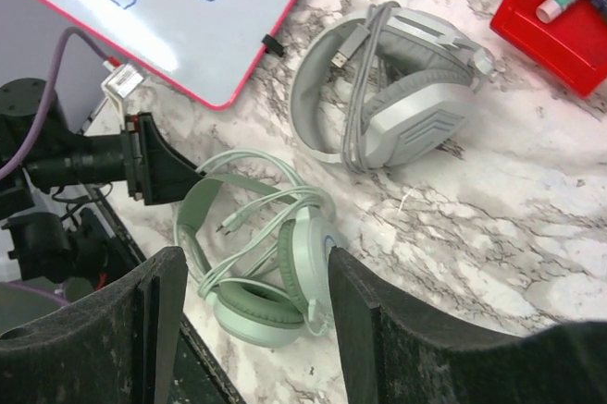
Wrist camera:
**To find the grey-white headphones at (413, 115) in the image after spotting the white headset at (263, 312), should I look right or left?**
right

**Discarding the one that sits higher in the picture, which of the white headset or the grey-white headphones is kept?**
the white headset

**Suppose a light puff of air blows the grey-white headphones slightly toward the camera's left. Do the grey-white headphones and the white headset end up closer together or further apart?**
closer together

